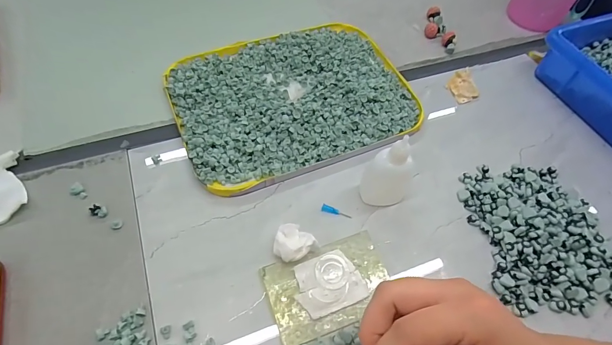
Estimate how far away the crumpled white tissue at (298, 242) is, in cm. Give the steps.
Edges: (273, 242), (317, 242)
Real size ~ 4.0 cm
Size in pixels = 317 - 273 = 44 px
Focal length ~ 340 px
Depth = focal length * real size / size in pixels = 340 * 4.0 / 44 = 30.9 cm
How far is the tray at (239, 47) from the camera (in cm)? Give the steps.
Edges: (183, 147), (400, 73)
Real size ~ 27.1 cm
Size in pixels = sqrt((400 - 183)**2 + (147 - 73)**2) = 229 px
Depth = focal length * real size / size in pixels = 340 * 27.1 / 229 = 40.2 cm
